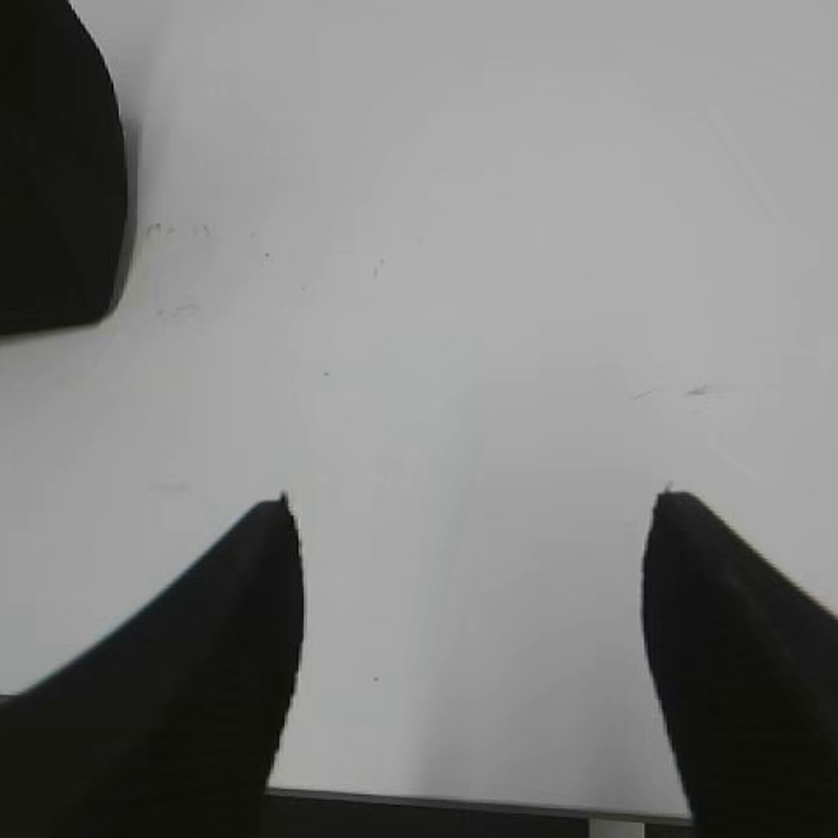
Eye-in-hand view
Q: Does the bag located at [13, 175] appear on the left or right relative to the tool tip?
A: Left.
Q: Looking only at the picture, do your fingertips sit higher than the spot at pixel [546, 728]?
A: Yes.
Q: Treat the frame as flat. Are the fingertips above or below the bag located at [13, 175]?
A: Below.
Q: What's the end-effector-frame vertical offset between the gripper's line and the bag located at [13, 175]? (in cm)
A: Up 0.7 cm.
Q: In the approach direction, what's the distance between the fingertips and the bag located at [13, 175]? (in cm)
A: Approximately 25.8 cm.
